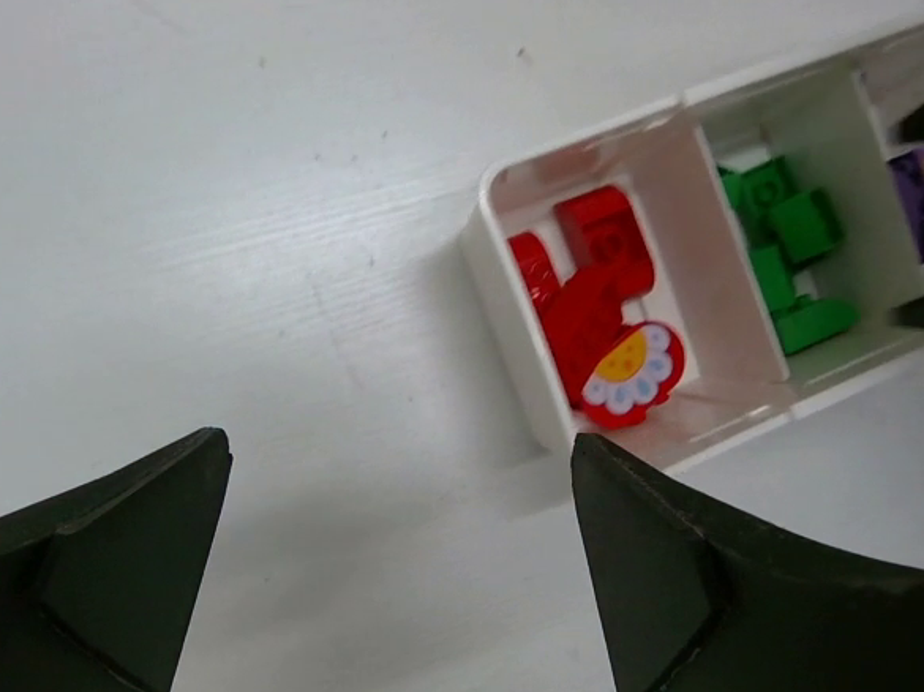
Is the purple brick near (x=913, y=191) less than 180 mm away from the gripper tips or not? Nope.
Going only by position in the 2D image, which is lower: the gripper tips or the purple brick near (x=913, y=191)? The gripper tips.
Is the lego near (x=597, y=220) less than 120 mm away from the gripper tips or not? Nope.
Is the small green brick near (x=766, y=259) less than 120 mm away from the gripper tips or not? Nope.
